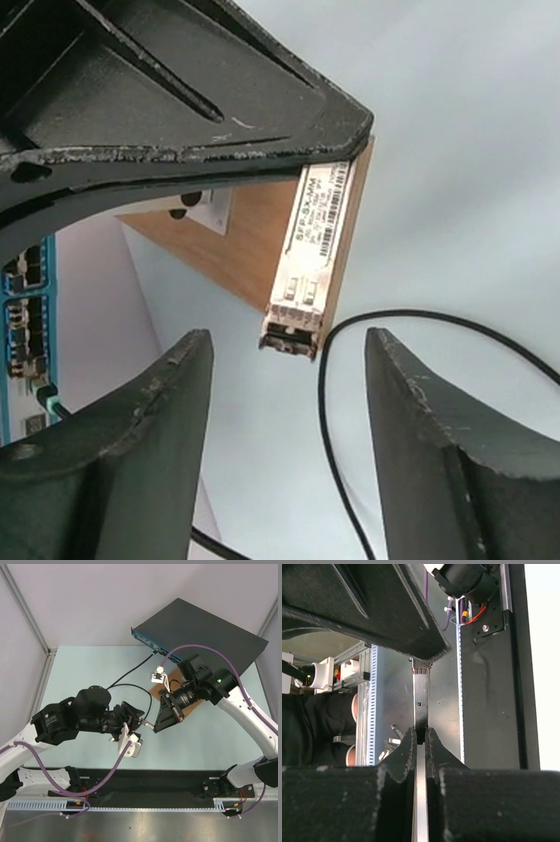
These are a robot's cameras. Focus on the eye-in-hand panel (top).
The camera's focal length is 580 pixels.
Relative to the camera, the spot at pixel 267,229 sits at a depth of 0.625 meters.
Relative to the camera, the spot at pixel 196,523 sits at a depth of 0.812 meters.
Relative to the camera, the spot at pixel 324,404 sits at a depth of 0.609 meters.
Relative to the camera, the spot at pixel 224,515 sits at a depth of 0.770 meters.
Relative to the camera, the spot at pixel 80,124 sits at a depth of 0.152 meters.
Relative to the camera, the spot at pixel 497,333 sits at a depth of 0.461 meters.
